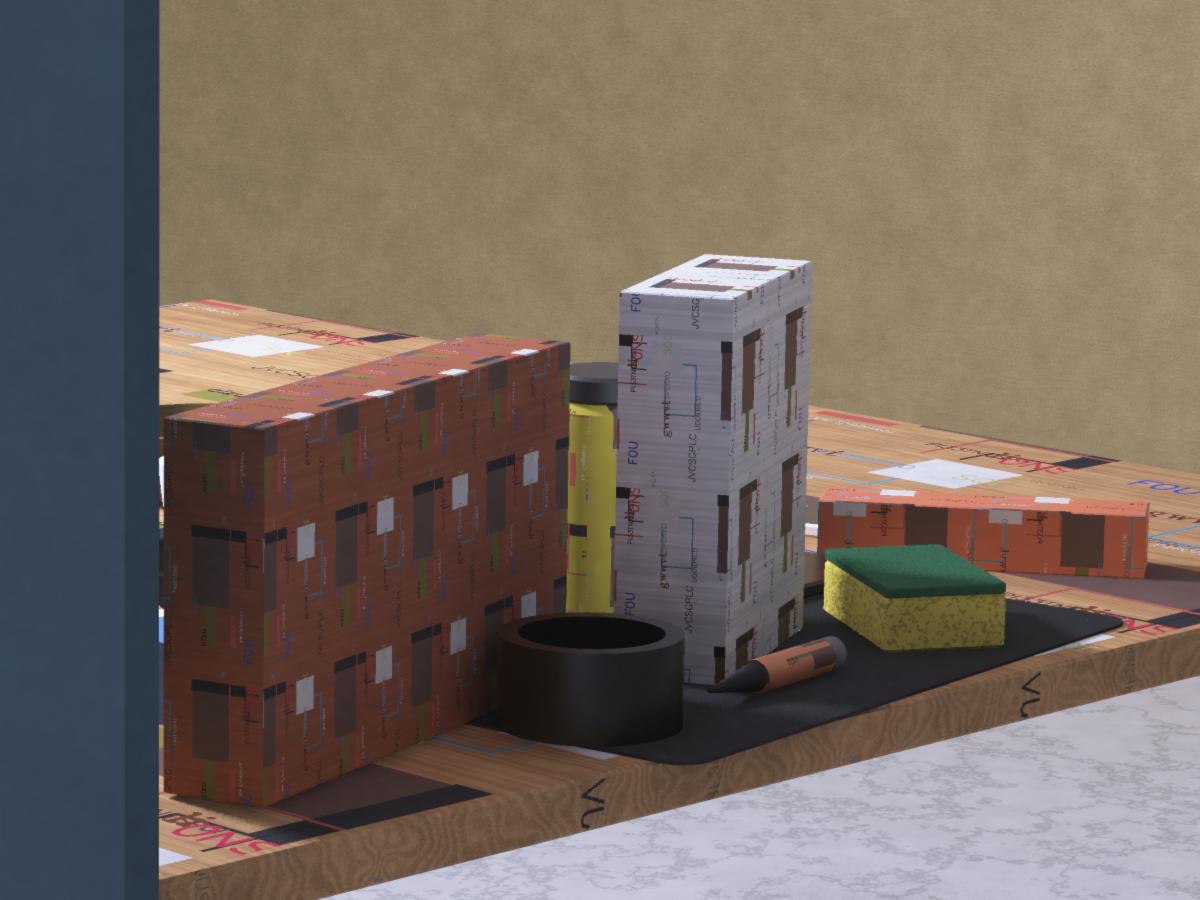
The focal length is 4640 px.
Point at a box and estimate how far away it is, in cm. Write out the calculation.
Pixel: (356, 560)
Endpoints: (366, 764), (367, 363)
Span in the image = √((367 − 366)² + (764 − 363)²) = 401 px
Actual span ≈ 20.4 cm
Depth = focal length × actual span / span in the image = 4640 × 20.4 / 401 = 236.0 cm
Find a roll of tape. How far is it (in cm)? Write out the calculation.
Pixel: (590, 679)
Endpoints: (497, 679), (683, 679)
Span in the image = 683 − 497 = 186 px
Actual span ≈ 9.4 cm
Depth = focal length × actual span / span in the image = 4640 × 9.4 / 186 = 234.5 cm
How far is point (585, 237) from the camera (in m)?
6.64
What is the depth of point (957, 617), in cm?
255.7
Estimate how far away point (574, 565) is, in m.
2.54
